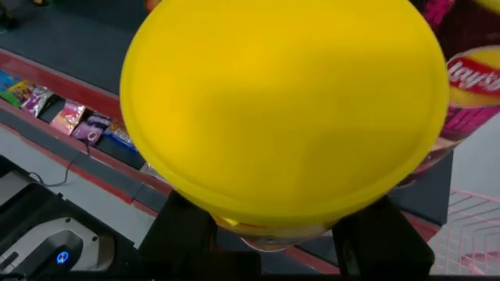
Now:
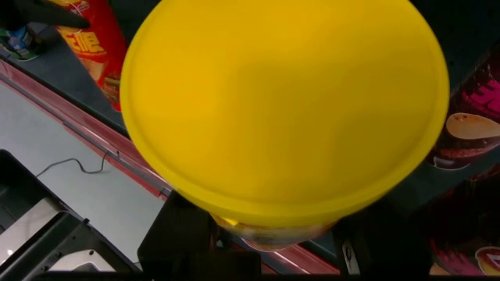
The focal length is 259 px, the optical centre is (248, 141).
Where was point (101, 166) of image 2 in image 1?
[65, 178]
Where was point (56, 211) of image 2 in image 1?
[26, 183]
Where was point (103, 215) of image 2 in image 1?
hidden
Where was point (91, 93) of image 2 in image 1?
[71, 60]
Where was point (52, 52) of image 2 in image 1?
[25, 28]
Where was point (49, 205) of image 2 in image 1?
[18, 177]
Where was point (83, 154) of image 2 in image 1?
[44, 166]
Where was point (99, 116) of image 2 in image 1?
[81, 79]
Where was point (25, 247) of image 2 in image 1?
out of view
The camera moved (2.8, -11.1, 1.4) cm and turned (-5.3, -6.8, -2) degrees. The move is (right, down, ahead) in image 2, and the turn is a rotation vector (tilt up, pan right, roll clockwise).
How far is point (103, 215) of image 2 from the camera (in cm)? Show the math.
Match in image 1: hidden, so can't triangulate
Depth ~ 129.5 cm
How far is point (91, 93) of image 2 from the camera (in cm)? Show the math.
Match in image 1: (71, 60)
Lens distortion: small
With the camera's turn undone = (71, 60) rotated by (5.3, 6.8, 2) degrees = (111, 34)
Disparity in y = 34 - 93 = -59 px
Pixels from centre = 34 - 141 = -107 px
Depth = (focal length * move down - pixels from centre * move ahead) / disparity = (259 * (-11.1) - (-107) * 1.4) / (-59) = (-2874.9 - (-149.8)) / (-59) = -2725.1 / (-59) = 46.2 cm
